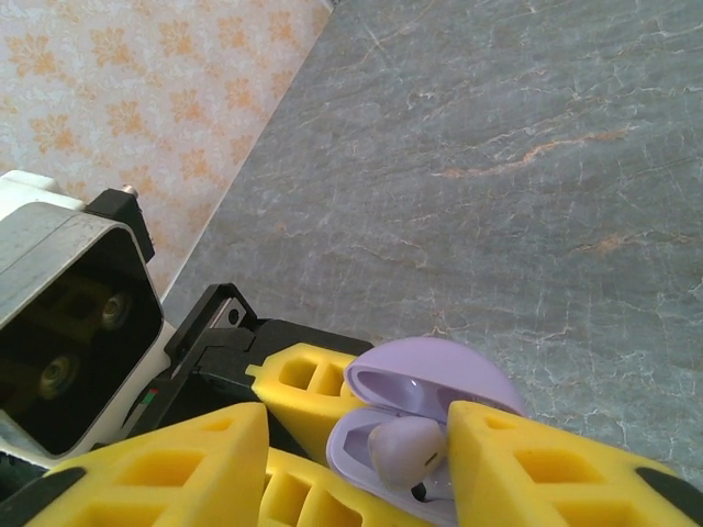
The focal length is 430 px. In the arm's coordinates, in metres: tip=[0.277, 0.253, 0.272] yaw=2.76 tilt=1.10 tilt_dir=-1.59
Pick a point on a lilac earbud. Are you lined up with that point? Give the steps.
Lilac earbud: at (406, 445)
Spot straight below the gripper: (373, 425)
Offset right in the picture ≈ 0.009 m
Offset up in the picture ≈ -0.005 m
Picture right, in the arm's axes = (cos(yaw), sin(yaw)) = (cos(2.76), sin(2.76)) = (-0.928, 0.372)
Picture up, in the arm's axes = (-sin(yaw), cos(yaw)) = (-0.372, -0.928)
Move = offset right * picture right + offset up * picture up = 0.009 * (-0.928, 0.372) + (-0.005) * (-0.372, -0.928) = (-0.006, 0.008) m
Goal = tip + move = (0.277, 0.253) + (-0.006, 0.008) = (0.271, 0.261) m
Length of the move = sqrt((-0.006)^2 + 0.008^2) = 0.010 m
Lined up (within 0.02 m)? 0.010 < 0.02, so yes
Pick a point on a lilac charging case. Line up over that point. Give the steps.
Lilac charging case: at (415, 376)
Spot straight below the gripper: (373, 425)
Offset right in the picture ≈ 0.009 m
Offset up in the picture ≈ 0.011 m
Picture right, in the arm's axes = (cos(yaw), sin(yaw)) = (cos(2.76), sin(2.76)) = (-0.928, 0.372)
Picture up, in the arm's axes = (-sin(yaw), cos(yaw)) = (-0.372, -0.928)
Move = offset right * picture right + offset up * picture up = 0.009 * (-0.928, 0.372) + 0.011 * (-0.372, -0.928) = (-0.012, -0.007) m
Goal = tip + move = (0.277, 0.253) + (-0.012, -0.007) = (0.265, 0.246) m
Length of the move = sqrt((-0.012)^2 + (-0.007)^2) = 0.014 m
Already lined up (within 0.02 m)? 0.014 < 0.02, so yes
